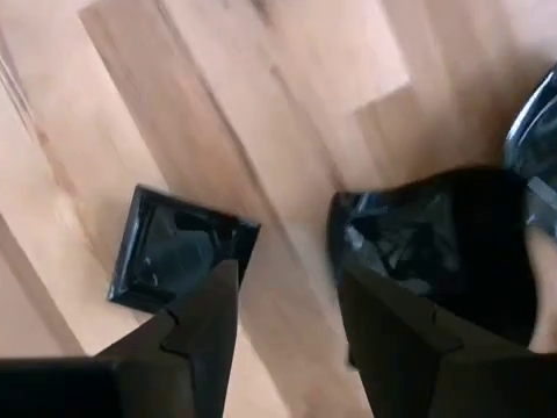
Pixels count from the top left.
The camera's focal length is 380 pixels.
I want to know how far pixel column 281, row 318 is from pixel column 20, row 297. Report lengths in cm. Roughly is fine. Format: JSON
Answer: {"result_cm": 14}
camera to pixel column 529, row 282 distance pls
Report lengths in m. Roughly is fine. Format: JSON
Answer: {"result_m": 0.16}
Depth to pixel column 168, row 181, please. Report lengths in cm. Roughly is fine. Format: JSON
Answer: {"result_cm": 18}
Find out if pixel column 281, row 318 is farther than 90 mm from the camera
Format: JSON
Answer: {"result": true}
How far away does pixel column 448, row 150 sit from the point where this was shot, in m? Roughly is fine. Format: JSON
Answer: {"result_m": 0.19}
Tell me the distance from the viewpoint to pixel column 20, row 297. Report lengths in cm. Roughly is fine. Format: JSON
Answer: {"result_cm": 19}
